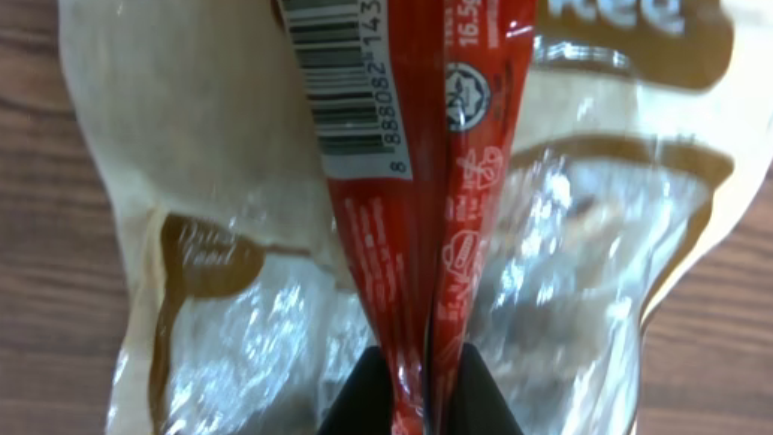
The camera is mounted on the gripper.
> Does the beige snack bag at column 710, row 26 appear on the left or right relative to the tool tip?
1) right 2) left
1)
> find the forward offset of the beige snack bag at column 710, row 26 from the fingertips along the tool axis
1.4 cm
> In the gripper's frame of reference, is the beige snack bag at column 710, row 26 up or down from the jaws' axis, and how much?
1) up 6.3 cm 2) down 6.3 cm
1)
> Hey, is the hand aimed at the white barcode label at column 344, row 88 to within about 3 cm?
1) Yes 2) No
2)
